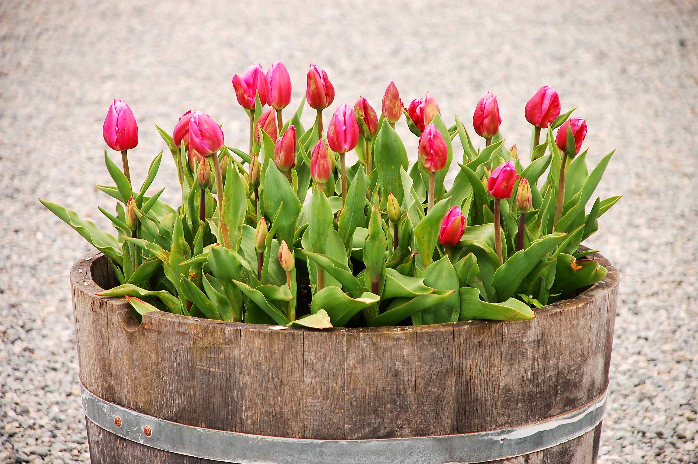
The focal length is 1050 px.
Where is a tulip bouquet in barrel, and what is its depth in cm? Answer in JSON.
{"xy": [352, 213], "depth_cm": 124.8}
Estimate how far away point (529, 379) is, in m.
1.228
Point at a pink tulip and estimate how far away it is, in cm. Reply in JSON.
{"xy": [120, 127], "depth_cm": 131.0}
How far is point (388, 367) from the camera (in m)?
1.181
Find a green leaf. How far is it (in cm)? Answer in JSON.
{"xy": [409, 307], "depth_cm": 121.7}
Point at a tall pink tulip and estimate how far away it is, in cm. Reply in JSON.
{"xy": [432, 157], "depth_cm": 123.8}
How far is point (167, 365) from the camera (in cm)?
122.1
